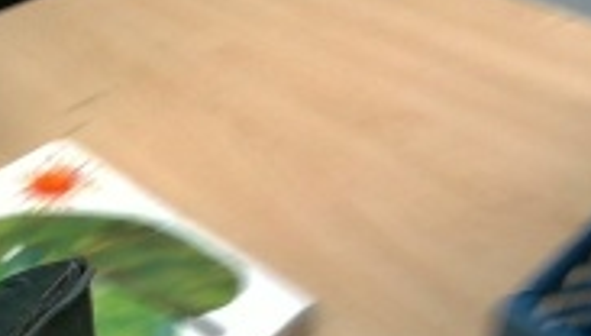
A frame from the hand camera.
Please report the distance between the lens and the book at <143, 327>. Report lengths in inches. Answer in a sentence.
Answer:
The book at <143, 327> appears at a camera distance of 10.4 in.
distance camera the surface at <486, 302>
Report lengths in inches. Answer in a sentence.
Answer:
From the lens, the surface at <486, 302> is about 11.3 in away.
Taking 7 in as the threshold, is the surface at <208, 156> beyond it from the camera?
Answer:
yes
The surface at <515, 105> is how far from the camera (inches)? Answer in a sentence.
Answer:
Looking through the camera, the surface at <515, 105> is about 15.8 in away.
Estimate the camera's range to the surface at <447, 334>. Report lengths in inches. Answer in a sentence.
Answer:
Looking through the camera, the surface at <447, 334> is about 10.9 in away.
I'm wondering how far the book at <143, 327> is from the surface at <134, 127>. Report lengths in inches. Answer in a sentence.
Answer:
The segment joining the surface at <134, 127> and the book at <143, 327> has a length of 6.3 in.
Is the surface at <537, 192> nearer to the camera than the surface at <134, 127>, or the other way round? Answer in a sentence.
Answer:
Looking at the surface at <134, 127> and the surface at <537, 192>, the camera sits closer to the surface at <537, 192>.
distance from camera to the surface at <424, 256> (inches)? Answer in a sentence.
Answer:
Seen from the camera, the surface at <424, 256> lies at a depth of 12.2 in.
